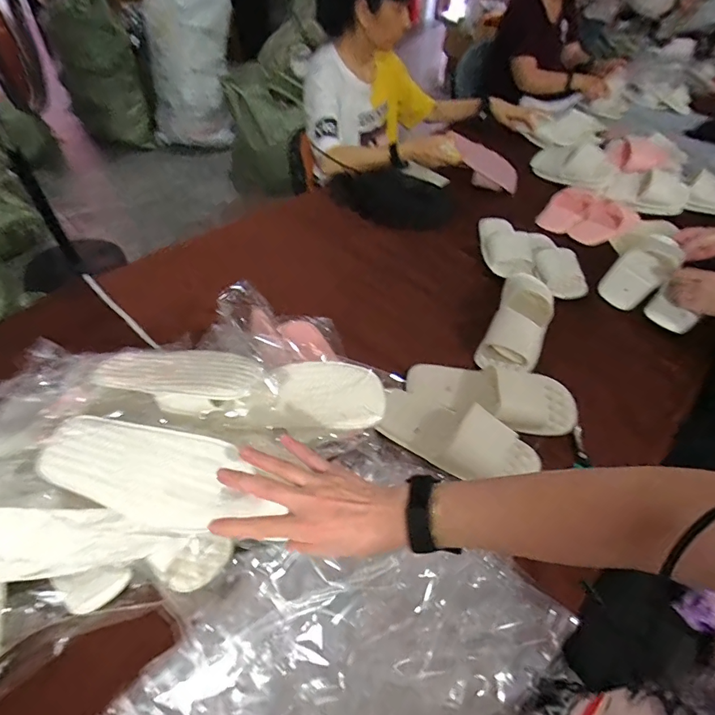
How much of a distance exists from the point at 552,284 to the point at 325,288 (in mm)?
503

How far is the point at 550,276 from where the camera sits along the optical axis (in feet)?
3.185

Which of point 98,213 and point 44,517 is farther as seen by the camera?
point 98,213

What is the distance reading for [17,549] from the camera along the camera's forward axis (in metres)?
0.444

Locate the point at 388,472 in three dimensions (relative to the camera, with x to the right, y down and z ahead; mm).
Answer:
(42, 158, 609)

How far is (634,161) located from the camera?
4.099 ft

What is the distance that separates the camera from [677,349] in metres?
0.862

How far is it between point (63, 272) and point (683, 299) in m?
2.180

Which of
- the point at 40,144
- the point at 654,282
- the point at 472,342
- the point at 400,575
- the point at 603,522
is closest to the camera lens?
the point at 603,522

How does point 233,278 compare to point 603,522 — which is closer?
point 603,522

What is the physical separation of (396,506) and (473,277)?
0.651m

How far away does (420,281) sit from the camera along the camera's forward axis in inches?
35.65

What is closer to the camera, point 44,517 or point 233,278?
point 44,517

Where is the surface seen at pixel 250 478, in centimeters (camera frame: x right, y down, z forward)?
(-10.1, 11.4, 41.8)

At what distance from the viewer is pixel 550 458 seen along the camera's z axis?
0.705 metres

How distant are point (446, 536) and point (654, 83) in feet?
8.496

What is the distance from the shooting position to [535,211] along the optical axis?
1147 mm

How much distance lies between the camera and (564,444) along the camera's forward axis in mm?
708

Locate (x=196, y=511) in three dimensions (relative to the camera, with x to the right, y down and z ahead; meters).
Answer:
(-0.165, 0.159, 0.456)

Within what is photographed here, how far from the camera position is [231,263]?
3.025 feet

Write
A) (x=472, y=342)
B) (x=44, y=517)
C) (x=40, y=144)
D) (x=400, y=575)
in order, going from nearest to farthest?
1. (x=44, y=517)
2. (x=400, y=575)
3. (x=472, y=342)
4. (x=40, y=144)

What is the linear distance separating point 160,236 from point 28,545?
1969 millimetres

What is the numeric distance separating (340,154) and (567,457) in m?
0.910
